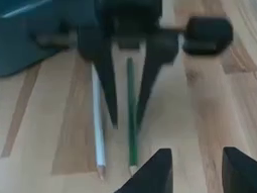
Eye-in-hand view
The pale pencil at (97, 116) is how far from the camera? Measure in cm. 34cm
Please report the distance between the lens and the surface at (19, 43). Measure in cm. 39cm
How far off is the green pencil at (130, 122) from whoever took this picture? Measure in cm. 33cm
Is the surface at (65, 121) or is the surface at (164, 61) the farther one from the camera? the surface at (65, 121)
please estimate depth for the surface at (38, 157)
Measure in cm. 32cm
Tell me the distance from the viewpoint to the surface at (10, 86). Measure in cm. 41cm
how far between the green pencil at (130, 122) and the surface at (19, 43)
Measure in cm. 17cm
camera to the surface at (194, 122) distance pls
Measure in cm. 32cm
